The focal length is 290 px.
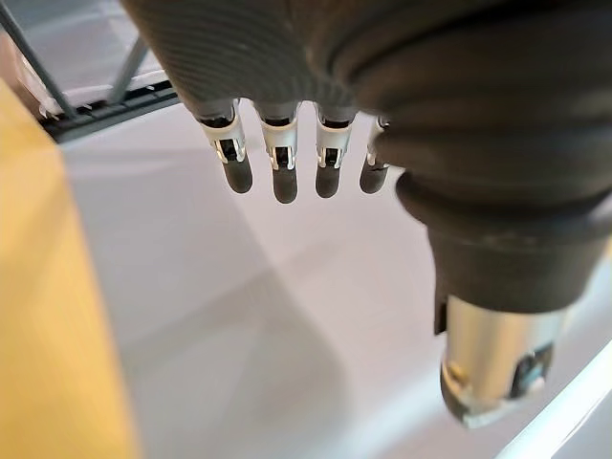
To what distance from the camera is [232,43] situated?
0.122 m

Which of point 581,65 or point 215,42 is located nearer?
point 581,65

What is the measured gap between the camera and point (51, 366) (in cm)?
22.2

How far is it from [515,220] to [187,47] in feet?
0.525

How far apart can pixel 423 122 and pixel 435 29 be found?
33 mm

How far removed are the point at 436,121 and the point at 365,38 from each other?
0.043 m

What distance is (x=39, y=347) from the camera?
221mm

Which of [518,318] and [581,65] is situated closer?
[581,65]

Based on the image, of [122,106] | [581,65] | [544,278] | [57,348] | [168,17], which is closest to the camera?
[581,65]

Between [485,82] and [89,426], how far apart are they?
0.342 m

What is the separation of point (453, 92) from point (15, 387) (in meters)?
0.295

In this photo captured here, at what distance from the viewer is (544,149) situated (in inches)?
4.18

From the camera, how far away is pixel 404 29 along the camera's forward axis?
0.102m

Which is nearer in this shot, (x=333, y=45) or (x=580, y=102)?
(x=580, y=102)

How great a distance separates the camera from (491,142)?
0.364 ft

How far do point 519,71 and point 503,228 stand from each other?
60mm

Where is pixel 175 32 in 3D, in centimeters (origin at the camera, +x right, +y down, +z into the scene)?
(-5.9, -8.6, 12.1)

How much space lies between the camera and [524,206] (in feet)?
0.401

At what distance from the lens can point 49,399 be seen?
203 mm

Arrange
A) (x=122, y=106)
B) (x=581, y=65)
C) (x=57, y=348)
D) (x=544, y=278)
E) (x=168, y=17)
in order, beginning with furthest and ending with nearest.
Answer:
(x=122, y=106)
(x=57, y=348)
(x=544, y=278)
(x=168, y=17)
(x=581, y=65)

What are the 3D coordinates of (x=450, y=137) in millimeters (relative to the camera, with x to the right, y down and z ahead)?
(56, -42, 118)

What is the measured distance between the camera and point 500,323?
0.505 ft

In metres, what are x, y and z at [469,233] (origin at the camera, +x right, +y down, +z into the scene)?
(0.071, -0.002, 0.132)
